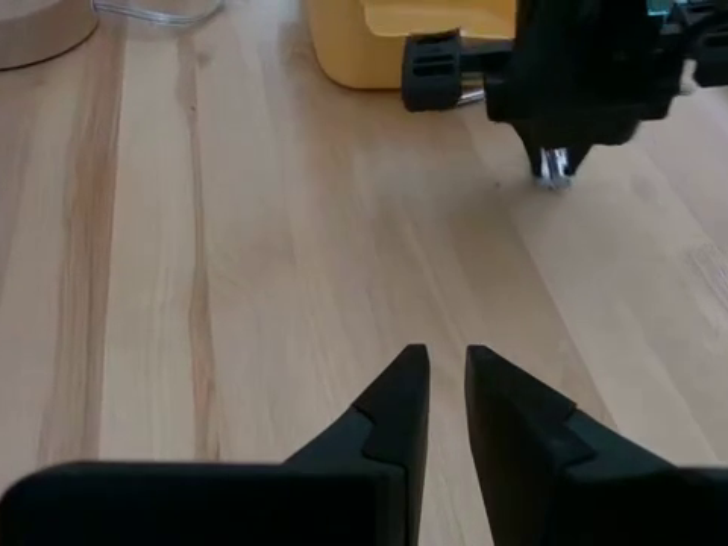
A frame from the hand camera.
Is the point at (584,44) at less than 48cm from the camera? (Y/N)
Y.
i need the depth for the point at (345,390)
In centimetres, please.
Around 22.4cm.
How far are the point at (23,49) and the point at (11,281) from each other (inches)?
Around 6.6in.
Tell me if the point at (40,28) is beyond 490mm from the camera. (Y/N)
N.
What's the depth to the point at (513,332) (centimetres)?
Around 25.0cm.
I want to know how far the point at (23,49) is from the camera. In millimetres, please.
Around 317mm.
